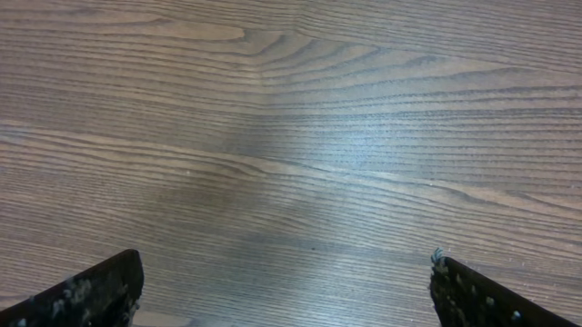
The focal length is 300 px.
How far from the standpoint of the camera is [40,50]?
0.288 m

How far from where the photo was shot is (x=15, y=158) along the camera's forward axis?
0.287m

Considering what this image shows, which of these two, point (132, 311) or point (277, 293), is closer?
point (132, 311)

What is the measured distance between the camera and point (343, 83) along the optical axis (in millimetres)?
283

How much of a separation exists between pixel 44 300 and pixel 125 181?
0.821 ft

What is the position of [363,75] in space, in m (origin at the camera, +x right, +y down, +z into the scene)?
(0.068, -0.085, 0.283)

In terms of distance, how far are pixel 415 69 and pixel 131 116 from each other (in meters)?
0.278

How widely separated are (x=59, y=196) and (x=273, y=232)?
212 mm

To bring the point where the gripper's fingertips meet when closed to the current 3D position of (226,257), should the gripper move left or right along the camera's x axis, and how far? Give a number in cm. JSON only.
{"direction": "left", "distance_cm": 6.1}

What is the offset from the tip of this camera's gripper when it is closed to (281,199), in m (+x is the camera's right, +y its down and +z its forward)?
(-0.009, 0.000, 0.187)

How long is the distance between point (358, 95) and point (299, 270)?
0.176 metres

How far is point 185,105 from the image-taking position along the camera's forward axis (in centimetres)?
28.5

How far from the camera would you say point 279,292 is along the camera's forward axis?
28.1cm

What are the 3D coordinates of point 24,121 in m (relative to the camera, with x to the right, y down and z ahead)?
(-0.263, -0.042, 0.287)

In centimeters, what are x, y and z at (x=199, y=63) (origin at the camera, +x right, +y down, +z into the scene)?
(-8.9, -9.8, 28.6)

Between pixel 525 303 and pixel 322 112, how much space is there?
23.4 centimetres

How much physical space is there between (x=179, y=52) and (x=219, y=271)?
215 mm

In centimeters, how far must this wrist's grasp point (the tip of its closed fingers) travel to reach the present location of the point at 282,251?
19.3

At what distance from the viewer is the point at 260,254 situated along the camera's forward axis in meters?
0.282

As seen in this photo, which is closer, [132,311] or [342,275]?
[132,311]

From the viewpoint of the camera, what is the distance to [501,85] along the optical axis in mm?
282

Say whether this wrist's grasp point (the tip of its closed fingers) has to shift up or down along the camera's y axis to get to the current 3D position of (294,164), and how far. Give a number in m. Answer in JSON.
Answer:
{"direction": "up", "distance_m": 0.033}

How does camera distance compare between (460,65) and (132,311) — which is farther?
(460,65)

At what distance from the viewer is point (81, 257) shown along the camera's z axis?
28.5 centimetres

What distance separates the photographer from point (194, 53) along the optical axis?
0.286 meters
